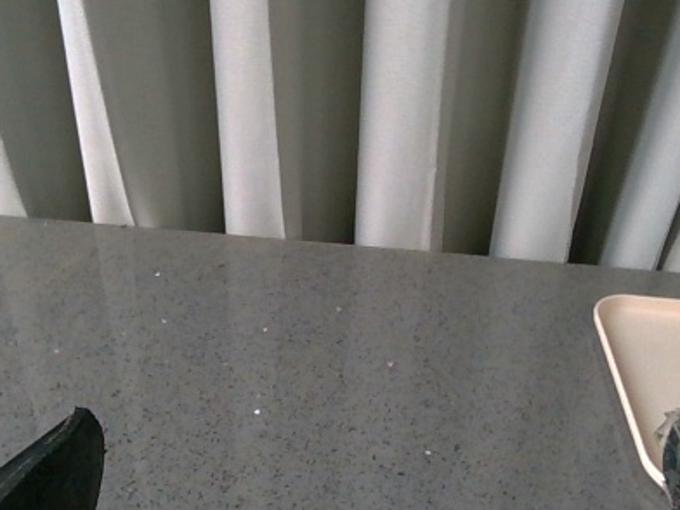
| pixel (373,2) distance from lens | 57.0 cm. |
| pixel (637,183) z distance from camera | 61.7 cm. |
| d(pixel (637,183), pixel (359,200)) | 24.8 cm. |
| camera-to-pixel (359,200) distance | 67.3 cm. |
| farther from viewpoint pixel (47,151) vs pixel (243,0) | Pixel (47,151). |
